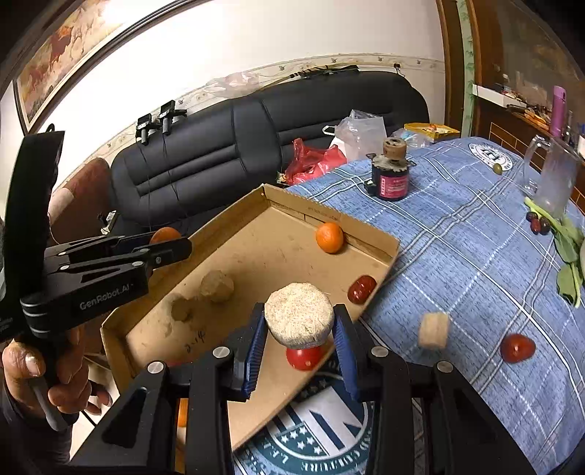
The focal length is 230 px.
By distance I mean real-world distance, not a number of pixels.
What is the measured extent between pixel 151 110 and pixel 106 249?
4.244 ft

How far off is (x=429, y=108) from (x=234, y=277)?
5.134ft

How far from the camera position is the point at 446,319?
159mm

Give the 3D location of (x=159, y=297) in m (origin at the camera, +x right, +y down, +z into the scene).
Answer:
(-0.176, 0.058, 0.240)

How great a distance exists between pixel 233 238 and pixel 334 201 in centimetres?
15.3

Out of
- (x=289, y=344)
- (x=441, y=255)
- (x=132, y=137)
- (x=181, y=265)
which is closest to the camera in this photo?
(x=289, y=344)

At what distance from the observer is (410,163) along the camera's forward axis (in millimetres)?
275

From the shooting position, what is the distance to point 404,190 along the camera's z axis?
0.978 ft

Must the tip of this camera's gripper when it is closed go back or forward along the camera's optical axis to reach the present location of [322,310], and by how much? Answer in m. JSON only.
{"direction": "back", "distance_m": 0.025}

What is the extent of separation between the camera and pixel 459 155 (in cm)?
35.7

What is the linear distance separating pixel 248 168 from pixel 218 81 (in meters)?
0.470

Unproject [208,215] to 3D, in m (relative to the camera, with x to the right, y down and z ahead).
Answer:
(-0.440, -0.177, 1.025)

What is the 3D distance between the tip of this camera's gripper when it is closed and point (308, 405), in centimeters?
9.7

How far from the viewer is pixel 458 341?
160 millimetres

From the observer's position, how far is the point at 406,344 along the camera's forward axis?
0.175 meters

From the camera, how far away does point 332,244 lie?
23.9 cm

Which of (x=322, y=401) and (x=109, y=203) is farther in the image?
(x=109, y=203)

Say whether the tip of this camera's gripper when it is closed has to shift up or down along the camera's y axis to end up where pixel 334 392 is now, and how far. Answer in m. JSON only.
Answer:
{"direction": "down", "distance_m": 0.082}

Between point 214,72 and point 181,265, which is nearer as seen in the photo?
point 181,265

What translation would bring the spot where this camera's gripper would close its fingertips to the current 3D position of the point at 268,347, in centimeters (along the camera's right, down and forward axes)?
(-2.8, 5.1, 6.1)

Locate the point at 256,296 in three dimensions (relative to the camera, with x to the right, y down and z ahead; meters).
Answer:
(-0.044, 0.047, 0.229)

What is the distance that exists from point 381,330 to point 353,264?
7.9cm

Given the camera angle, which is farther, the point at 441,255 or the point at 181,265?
the point at 181,265

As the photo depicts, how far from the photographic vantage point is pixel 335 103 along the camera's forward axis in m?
0.905

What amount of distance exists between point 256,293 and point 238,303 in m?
0.022

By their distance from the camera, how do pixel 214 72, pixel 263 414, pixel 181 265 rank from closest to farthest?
pixel 263 414 < pixel 181 265 < pixel 214 72

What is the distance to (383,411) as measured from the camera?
0.158 ft
